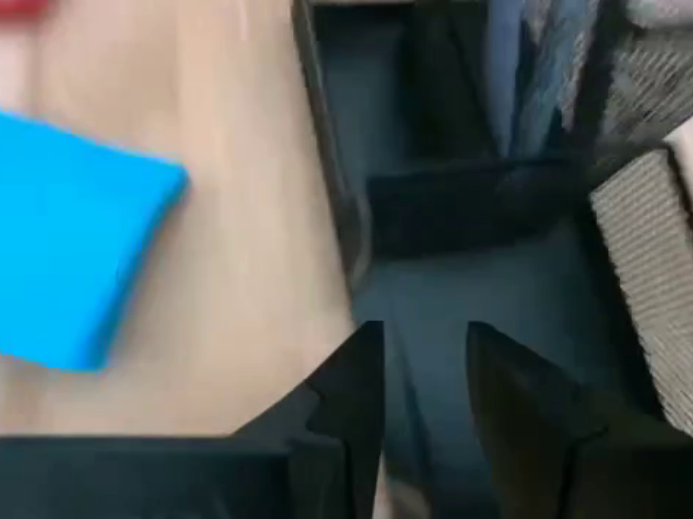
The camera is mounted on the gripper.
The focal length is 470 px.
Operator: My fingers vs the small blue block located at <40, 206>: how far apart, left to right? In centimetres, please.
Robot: 11.4 centimetres left
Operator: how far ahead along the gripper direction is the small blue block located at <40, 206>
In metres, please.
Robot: approx. 0.044 metres
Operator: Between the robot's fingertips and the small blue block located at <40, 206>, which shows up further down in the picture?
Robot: the robot's fingertips
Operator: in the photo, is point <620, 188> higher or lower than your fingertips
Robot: higher
